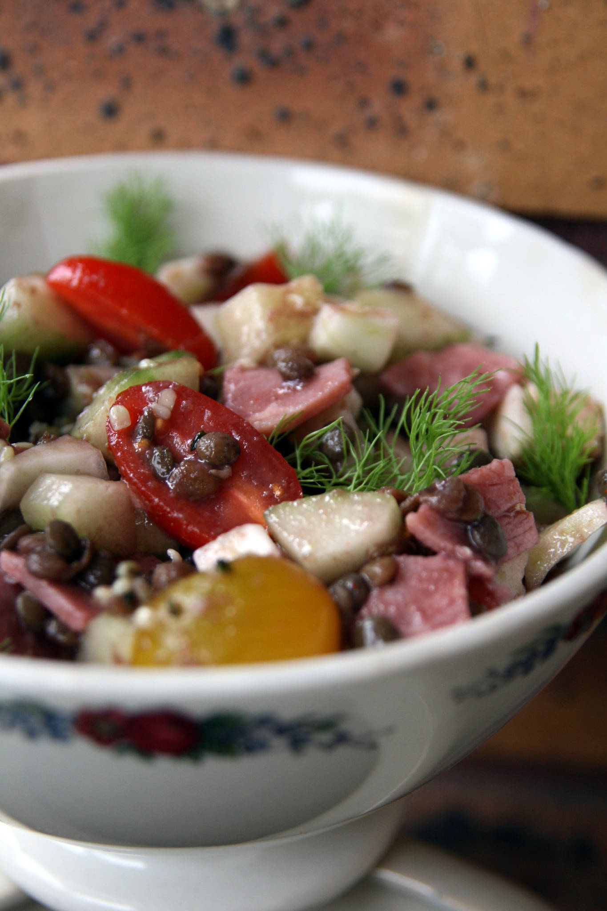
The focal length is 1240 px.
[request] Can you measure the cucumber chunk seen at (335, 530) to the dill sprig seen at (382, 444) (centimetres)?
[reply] 3.4 cm.
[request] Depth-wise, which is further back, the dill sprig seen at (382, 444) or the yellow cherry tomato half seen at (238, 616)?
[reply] The dill sprig.
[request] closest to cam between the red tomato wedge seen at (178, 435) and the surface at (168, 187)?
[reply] The red tomato wedge seen at (178, 435).
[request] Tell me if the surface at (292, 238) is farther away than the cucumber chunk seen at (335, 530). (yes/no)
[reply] Yes.
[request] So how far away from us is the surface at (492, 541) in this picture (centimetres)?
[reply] 20.0 cm.
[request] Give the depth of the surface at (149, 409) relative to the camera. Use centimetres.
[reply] 21.1 cm.
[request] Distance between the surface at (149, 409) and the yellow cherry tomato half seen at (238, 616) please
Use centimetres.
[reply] 5.0 cm.
